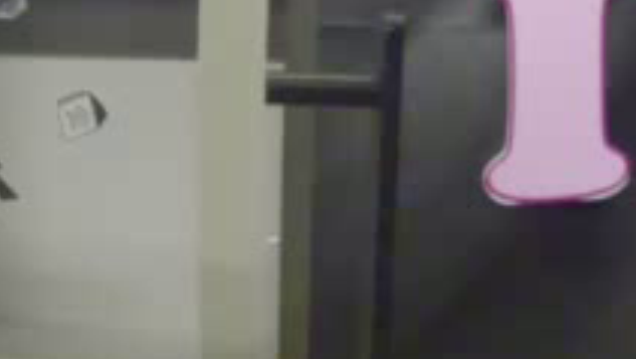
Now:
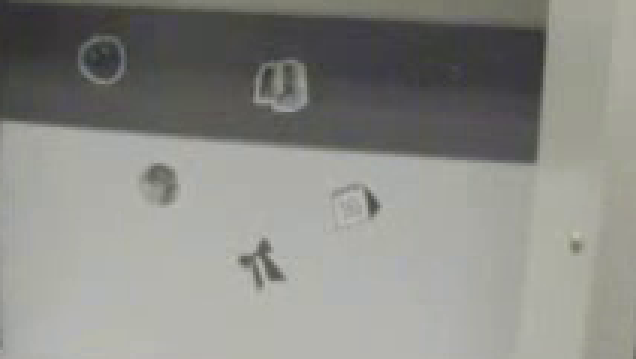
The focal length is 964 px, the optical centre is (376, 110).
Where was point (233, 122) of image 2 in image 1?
out of view
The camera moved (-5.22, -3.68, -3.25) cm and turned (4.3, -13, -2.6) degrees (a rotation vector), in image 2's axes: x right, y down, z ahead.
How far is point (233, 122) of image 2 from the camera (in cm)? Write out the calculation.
Same point in image 1: out of view, so can't triangulate
Depth by eye: about 88.9 cm
